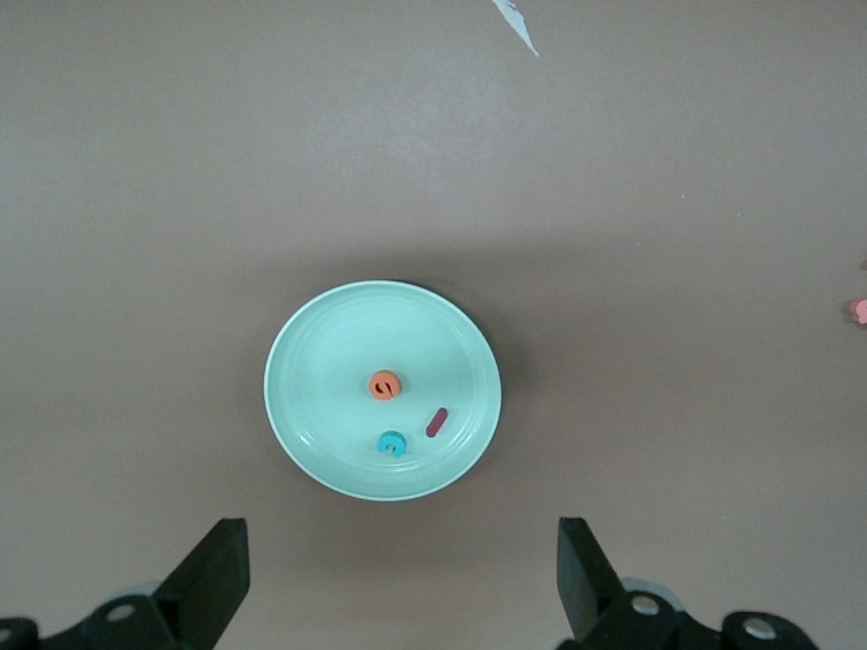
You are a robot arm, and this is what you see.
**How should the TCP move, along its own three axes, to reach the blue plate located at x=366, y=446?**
Left by 5.4 centimeters, down by 6.8 centimeters and forward by 30.2 centimeters

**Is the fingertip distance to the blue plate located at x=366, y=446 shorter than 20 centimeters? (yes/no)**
No

